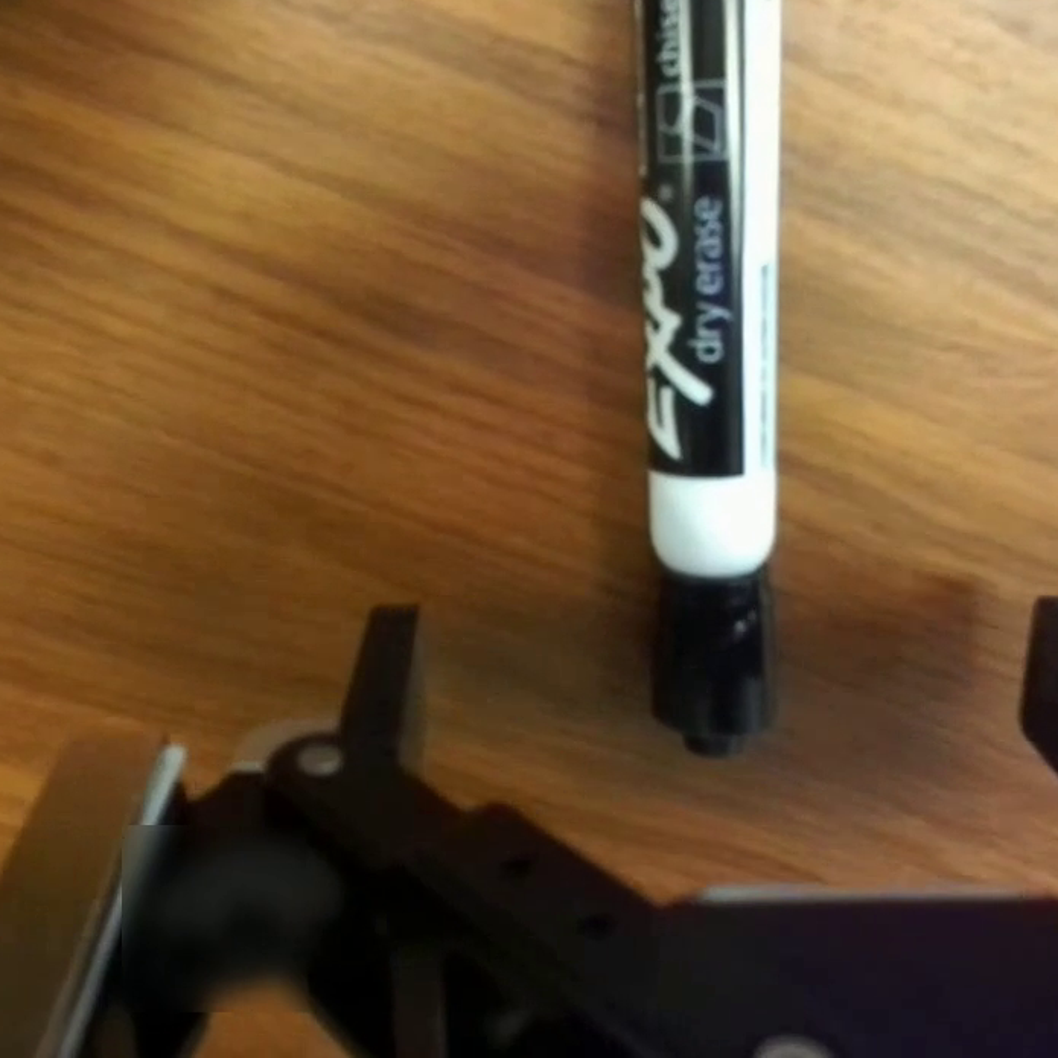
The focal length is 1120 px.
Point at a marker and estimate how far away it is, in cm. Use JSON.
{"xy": [716, 311], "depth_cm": 15.8}
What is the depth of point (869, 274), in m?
0.177
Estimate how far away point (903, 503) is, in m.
0.187
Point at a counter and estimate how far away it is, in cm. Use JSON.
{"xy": [245, 420], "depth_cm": 17.9}
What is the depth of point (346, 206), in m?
0.171
